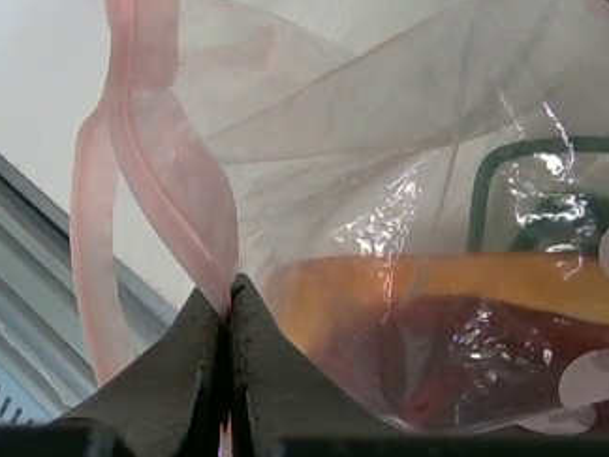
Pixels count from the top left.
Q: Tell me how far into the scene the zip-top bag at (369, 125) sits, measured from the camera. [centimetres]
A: 36.2 cm
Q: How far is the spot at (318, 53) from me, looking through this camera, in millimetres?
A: 356 mm
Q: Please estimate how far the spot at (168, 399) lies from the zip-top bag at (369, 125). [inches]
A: 11.0 in
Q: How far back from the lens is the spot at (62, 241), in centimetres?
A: 43.3 cm
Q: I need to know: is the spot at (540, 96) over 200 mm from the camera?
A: yep
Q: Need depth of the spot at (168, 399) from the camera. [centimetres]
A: 9.7 cm
